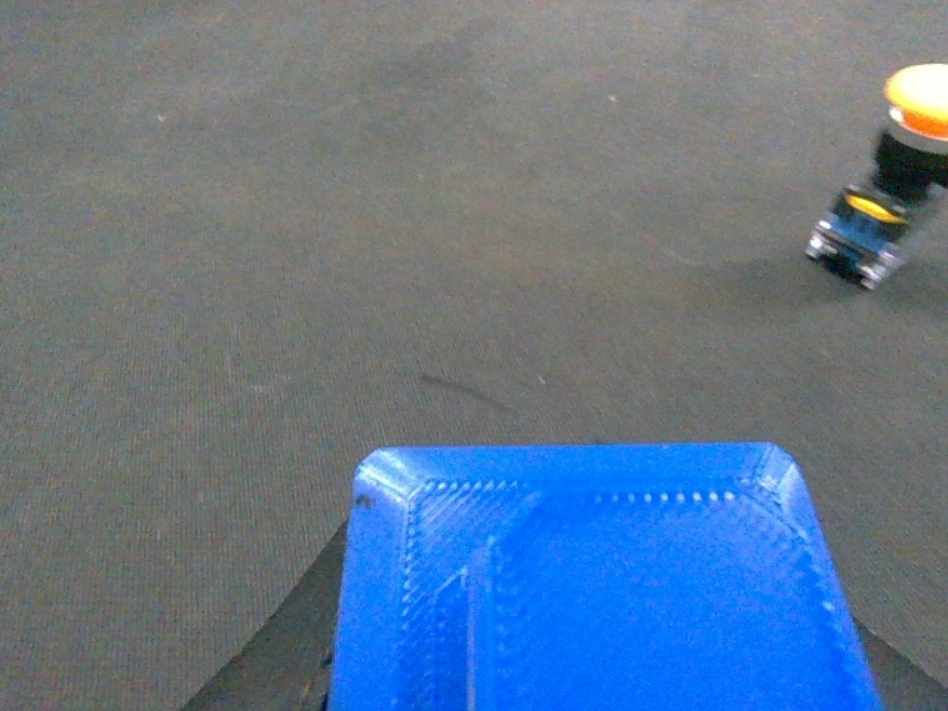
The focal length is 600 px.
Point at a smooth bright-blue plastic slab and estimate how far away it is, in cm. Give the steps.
Pixel: (637, 576)
Edge pixels: (344, 576), (836, 576)
Apparent span = 836 − 344 = 492 px
True span ≈ 5.3 cm
Depth = focal length × true span ÷ apparent span = 600 × 5.3 ÷ 492 = 6.5 cm
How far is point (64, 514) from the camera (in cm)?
19.6
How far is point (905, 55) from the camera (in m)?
0.415
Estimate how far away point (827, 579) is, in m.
0.063
